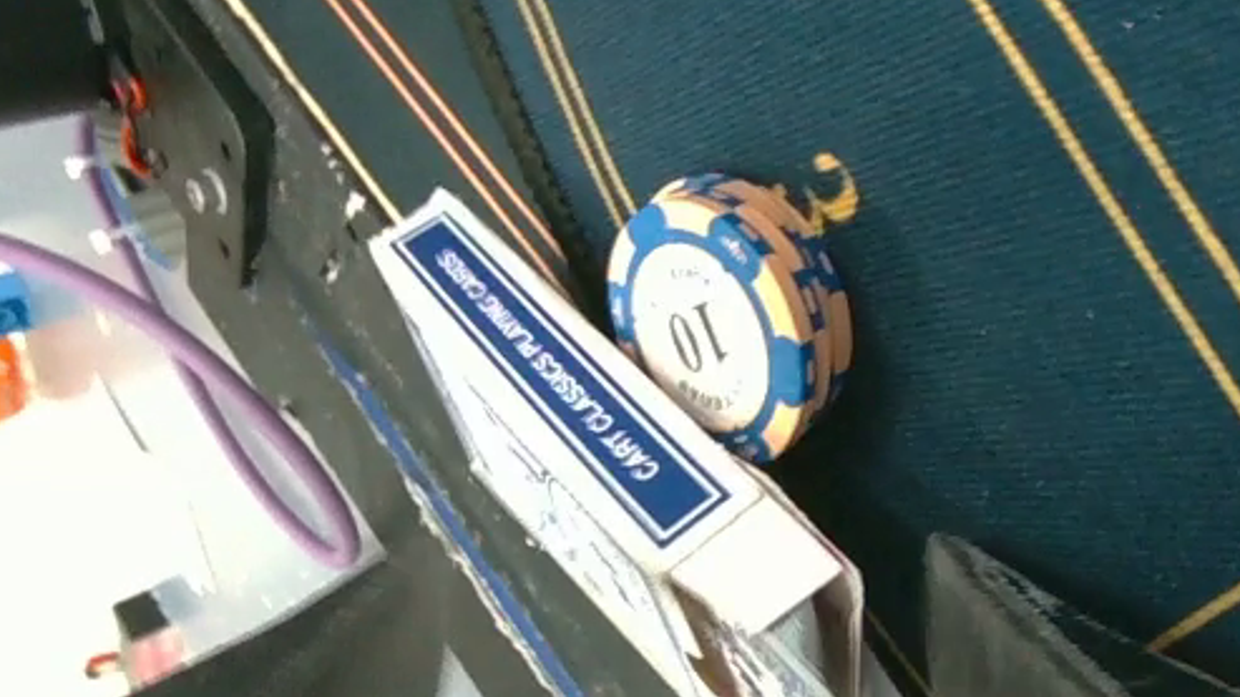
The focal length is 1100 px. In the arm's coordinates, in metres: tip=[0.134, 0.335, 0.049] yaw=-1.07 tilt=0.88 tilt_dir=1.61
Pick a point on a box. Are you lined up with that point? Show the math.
Box: pixel (614, 436)
Spot straight below the gripper: (691, 612)
Offset right in the picture ≈ -0.021 m
Offset up in the picture ≈ 0.017 m
Picture right, in the arm's axes = (cos(yaw), sin(yaw)) = (cos(-1.07), sin(-1.07)) = (0.480, -0.877)
Picture up, in the arm's axes = (-sin(yaw), cos(yaw)) = (0.877, 0.480)
Move = offset right · picture right + offset up · picture up = -0.021 · (0.480, -0.877) + 0.017 · (0.877, 0.480) = (0.005, 0.027) m
New position = tip + move = (0.134, 0.335) + (0.005, 0.027) = (0.139, 0.362) m
Length of the move = √(0.005² + 0.027²) = 0.027 m
Lined up (within 0.02 m)? 0.027 ≥ 0.02, so no
